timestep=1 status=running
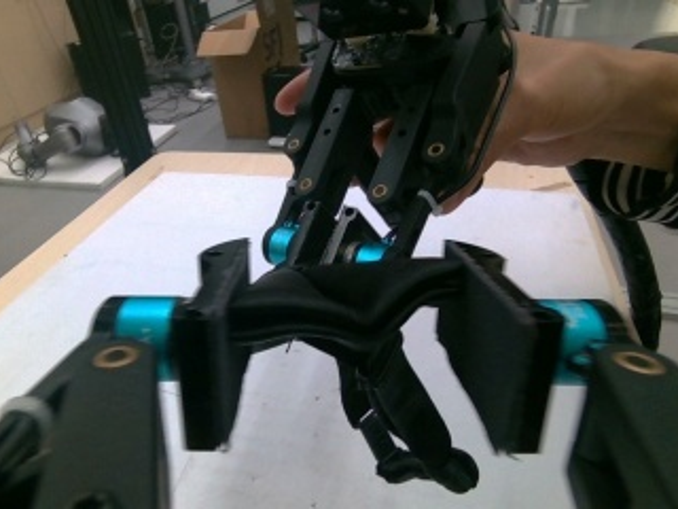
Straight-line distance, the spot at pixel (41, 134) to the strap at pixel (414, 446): 2812 millimeters.
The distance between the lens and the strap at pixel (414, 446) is 131 millimeters.
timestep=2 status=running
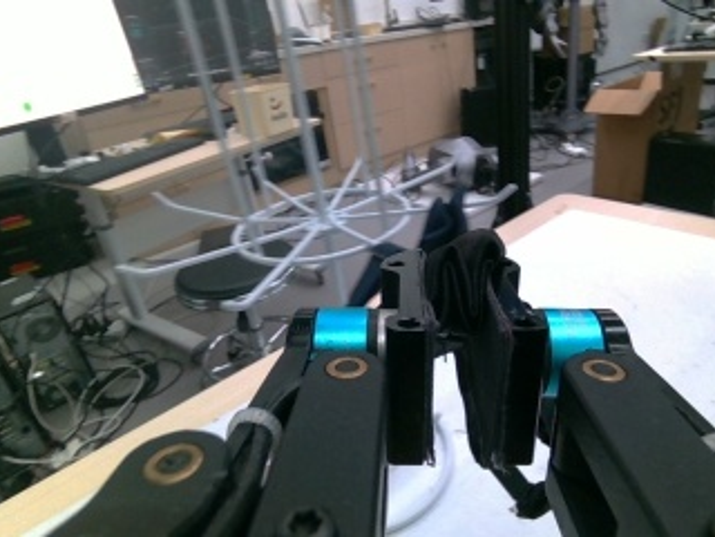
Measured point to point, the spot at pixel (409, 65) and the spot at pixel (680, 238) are 2856 millimeters apart.
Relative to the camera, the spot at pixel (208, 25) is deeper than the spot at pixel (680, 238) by 1156 millimeters.
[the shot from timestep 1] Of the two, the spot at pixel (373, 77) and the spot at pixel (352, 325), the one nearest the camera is the spot at pixel (352, 325).
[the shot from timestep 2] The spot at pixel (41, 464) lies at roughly 1317 millimeters from the camera.
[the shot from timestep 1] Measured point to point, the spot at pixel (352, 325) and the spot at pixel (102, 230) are 488 millimeters apart.
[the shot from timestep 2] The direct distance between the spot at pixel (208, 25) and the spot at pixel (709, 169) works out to 2014 millimeters.
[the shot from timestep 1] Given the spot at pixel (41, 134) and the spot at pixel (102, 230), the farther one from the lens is the spot at pixel (41, 134).
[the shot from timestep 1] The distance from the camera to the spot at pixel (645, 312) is 332 millimeters.
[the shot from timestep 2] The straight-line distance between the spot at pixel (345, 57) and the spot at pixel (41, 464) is 2462 millimeters.
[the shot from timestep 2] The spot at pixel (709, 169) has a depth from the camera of 1855 millimeters.
